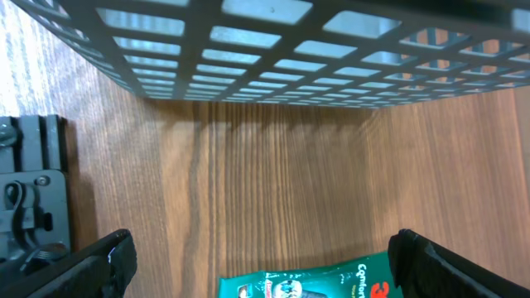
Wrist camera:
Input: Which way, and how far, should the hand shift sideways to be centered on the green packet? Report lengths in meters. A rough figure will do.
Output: 0.12 m right
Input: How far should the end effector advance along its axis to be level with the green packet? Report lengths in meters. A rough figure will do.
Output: 0.17 m
